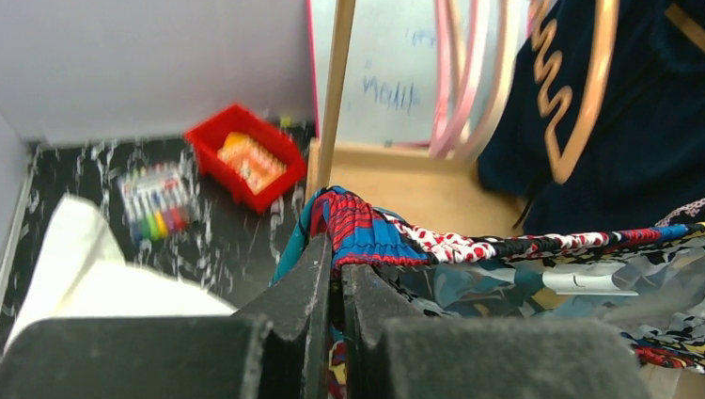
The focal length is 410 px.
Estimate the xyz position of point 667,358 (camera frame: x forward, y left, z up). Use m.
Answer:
(0.244, -0.187, -0.094)

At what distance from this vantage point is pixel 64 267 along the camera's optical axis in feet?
1.649

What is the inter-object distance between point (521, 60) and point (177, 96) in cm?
60.2

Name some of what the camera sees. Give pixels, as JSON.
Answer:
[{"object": "shorts", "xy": [515, 247]}]

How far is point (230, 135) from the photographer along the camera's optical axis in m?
0.743

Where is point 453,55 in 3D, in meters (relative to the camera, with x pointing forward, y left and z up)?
(0.295, -0.073, 0.104)

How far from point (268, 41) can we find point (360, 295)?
0.711 metres

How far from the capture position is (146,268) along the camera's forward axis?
59.7 cm

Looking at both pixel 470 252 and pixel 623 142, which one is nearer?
pixel 470 252

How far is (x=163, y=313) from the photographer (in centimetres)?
51.7

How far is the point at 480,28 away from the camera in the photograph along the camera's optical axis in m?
0.271

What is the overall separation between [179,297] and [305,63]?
474 mm

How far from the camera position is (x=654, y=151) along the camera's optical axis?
498mm

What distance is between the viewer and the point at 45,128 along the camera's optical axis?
0.702 m

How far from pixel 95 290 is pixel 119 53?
38.2cm

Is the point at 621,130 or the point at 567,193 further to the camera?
the point at 567,193

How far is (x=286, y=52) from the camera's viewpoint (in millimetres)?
740

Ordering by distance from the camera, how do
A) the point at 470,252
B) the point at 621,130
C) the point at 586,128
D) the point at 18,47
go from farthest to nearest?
1. the point at 18,47
2. the point at 621,130
3. the point at 586,128
4. the point at 470,252
